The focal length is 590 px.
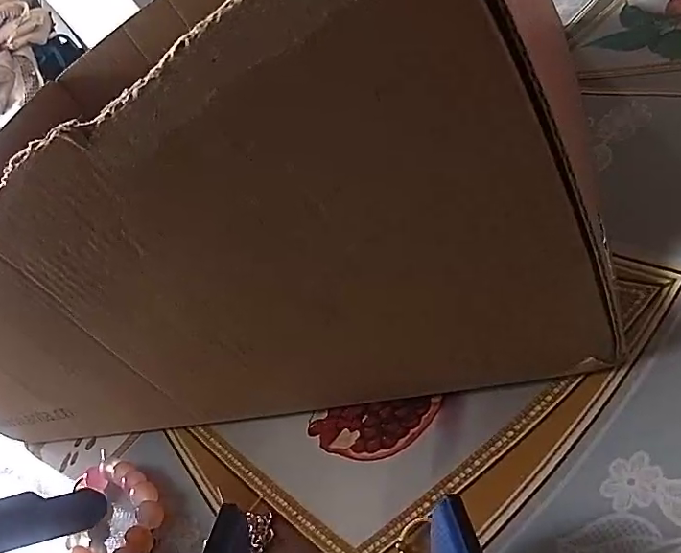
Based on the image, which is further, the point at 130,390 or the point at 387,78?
the point at 130,390

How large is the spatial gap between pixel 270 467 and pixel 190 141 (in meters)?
0.11

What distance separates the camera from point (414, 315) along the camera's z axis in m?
0.13

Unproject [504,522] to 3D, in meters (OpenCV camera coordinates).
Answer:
(0.038, 0.055, 0.123)

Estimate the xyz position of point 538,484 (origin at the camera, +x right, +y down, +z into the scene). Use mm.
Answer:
(46, 47, 125)

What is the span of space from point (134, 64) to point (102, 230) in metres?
0.26

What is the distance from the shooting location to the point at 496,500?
128mm

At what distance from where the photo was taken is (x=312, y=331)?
0.15 meters

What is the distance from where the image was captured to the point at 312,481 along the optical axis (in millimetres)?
161

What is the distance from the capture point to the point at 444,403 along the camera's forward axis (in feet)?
0.51

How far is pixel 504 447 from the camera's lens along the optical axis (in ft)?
0.45

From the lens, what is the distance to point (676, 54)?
0.20m

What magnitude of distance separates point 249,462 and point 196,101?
0.393ft

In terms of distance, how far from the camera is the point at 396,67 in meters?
0.09

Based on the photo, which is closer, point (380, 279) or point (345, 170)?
point (345, 170)

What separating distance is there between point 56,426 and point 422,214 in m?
0.20

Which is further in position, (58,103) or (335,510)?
(58,103)

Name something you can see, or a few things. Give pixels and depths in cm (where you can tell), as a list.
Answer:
- box [304,219]: 11.8 cm
- gold ring charm [413,541]
